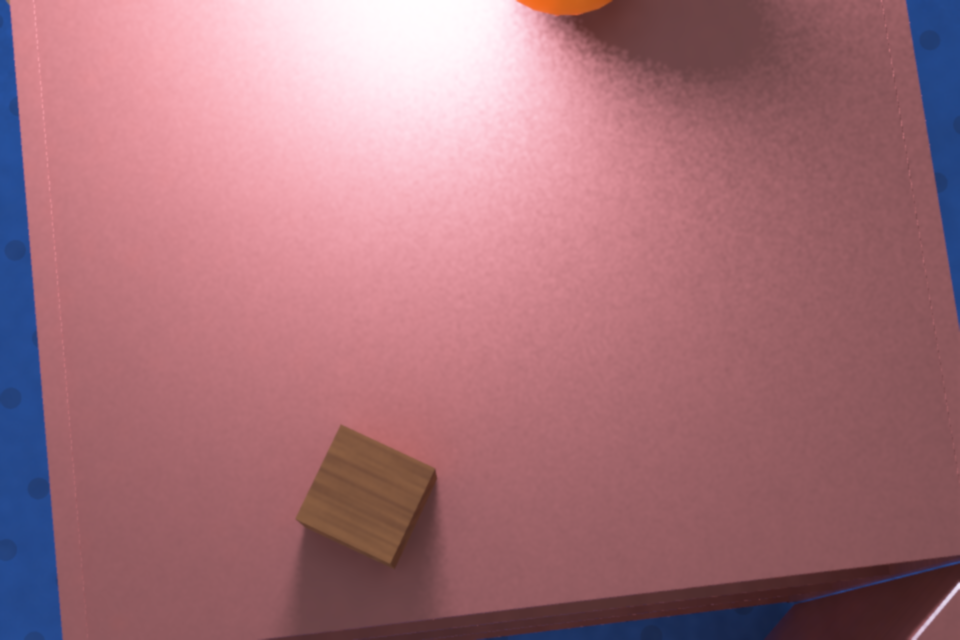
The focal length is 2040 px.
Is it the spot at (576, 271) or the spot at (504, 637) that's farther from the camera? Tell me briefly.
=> Probably the spot at (504, 637).
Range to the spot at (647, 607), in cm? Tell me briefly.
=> Around 93.3 cm.
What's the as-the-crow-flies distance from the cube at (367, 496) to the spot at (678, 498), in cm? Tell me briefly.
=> Roughly 10.6 cm.
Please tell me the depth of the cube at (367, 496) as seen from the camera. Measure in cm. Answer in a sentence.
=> Its depth is about 64.0 cm.
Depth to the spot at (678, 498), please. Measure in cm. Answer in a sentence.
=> Its depth is about 67.3 cm.
